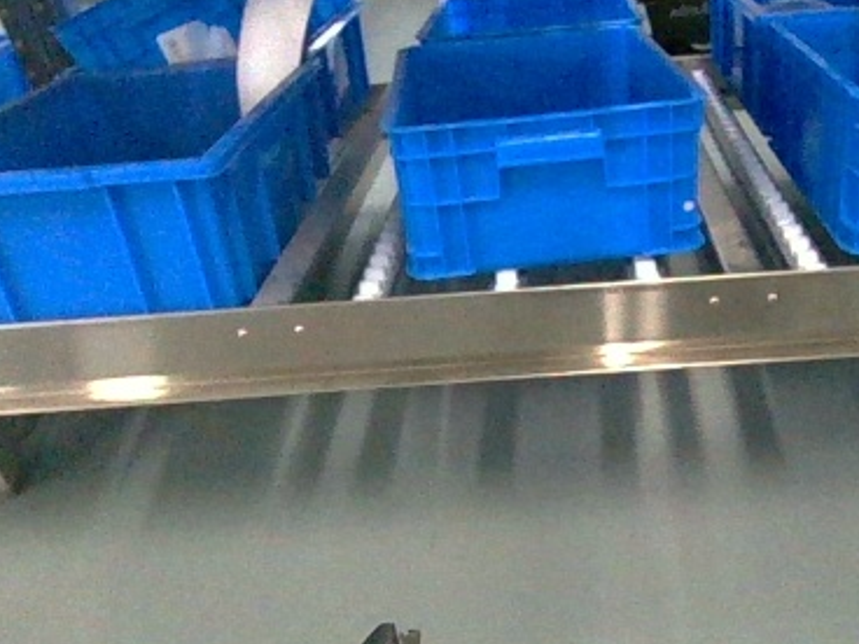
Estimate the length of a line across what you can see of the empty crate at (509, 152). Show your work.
Real size: about 30.4 cm
Edge pixels: (395, 165), (696, 131)
Apparent size = sqrt((696 - 395)^2 + (165 - 131)^2) = 303 px
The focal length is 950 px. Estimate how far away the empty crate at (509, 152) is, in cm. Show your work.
Distance from the camera = focal length * real size / apparent size = 950 * 30.4 / 303 = 95.3 cm
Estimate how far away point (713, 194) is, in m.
1.113
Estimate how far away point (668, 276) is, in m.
1.023
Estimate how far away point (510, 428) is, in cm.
135.6
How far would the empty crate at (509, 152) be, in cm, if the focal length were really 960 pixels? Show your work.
Distance from the camera = focal length * real size / apparent size = 960 * 30.4 / 303 = 96.3 cm
